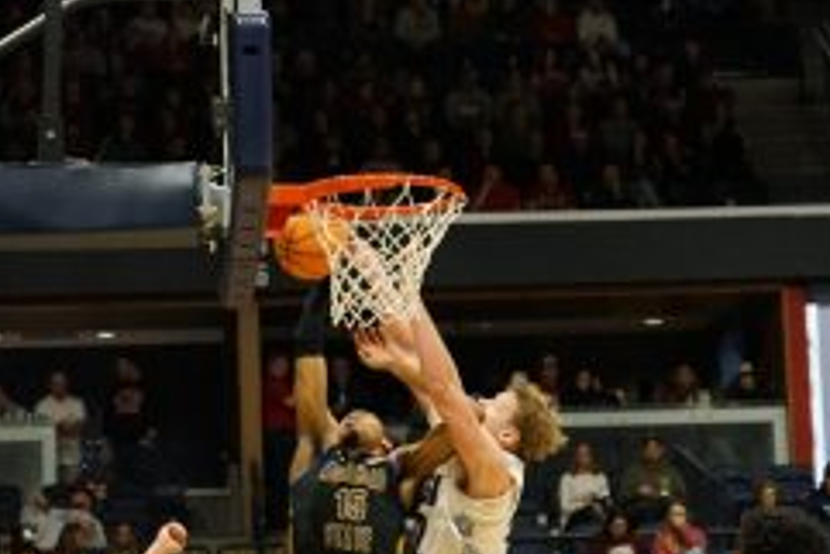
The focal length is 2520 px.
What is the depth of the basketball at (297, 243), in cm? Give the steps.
Opposite edges: (303, 211), (303, 282)
Physical span ≈ 30.7 cm
Span in pixels = 282 - 211 = 71 px
Depth = focal length * physical span / span in pixels = 2520 * 30.7 / 71 = 1089.6 cm
